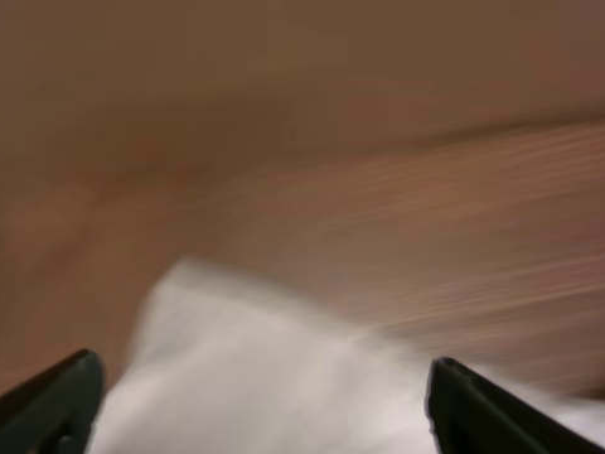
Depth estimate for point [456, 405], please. 3.3 inches
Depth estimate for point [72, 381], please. 3.1 inches
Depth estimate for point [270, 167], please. 14.6 inches
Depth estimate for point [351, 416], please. 10.6 inches
